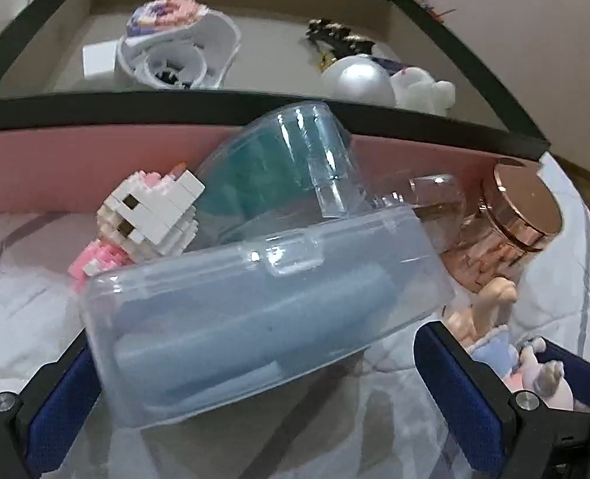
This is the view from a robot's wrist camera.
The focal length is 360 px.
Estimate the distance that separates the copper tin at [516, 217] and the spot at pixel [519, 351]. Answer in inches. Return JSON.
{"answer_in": 2.5}
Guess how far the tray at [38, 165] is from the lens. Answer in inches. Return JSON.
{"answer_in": 4.0}
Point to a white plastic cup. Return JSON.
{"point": null}
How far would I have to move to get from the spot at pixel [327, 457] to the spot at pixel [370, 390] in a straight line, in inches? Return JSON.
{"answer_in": 1.2}
